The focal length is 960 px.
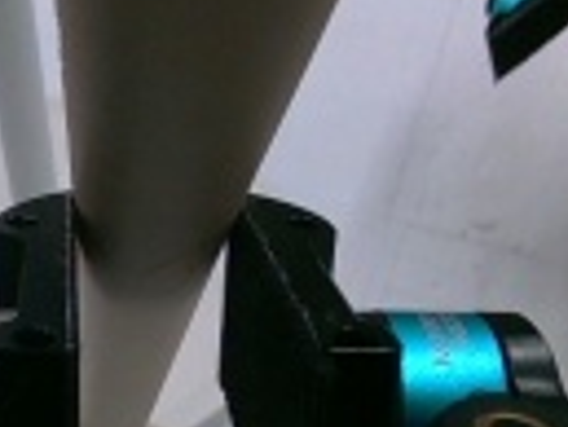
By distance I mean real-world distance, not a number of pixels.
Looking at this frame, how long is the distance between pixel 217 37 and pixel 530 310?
366 mm

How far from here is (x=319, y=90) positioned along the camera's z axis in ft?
1.654

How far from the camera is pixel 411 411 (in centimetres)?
8.1

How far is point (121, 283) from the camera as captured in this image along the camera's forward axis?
0.377 feet

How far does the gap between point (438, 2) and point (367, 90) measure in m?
0.090

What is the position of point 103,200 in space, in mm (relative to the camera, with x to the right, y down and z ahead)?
(-18, -1, 93)

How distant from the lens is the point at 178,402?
0.352 m

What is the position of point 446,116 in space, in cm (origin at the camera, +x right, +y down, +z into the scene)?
(7.6, -4.7, 49.8)

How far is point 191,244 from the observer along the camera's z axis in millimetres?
101

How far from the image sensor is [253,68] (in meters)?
0.073

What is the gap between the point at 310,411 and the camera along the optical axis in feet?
0.272

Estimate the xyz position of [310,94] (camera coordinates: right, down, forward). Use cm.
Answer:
(1.1, -6.0, 50.2)

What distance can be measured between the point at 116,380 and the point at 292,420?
0.069m

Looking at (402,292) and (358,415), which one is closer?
(358,415)

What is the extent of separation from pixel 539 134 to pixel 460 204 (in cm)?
6.6

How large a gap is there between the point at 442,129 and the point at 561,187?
59 mm

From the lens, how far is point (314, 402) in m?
0.081

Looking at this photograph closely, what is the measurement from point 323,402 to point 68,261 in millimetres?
29

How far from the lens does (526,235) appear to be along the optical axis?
44.7cm
